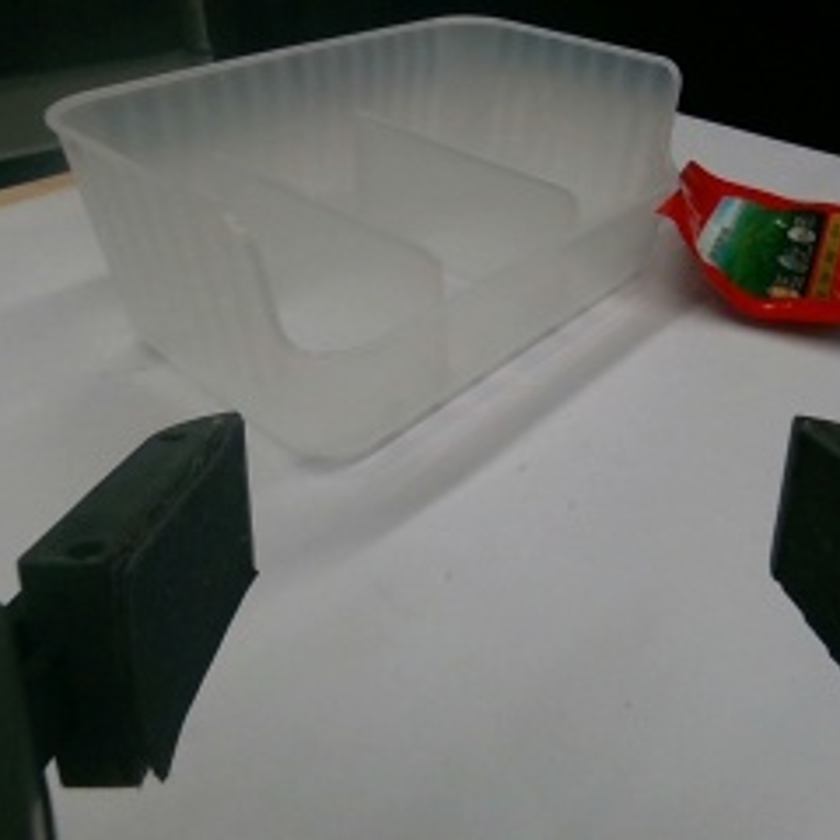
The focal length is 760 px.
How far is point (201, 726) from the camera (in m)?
0.19
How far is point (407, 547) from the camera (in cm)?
23.5
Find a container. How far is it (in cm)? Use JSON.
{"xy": [376, 194], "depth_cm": 36.5}
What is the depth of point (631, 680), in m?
0.20
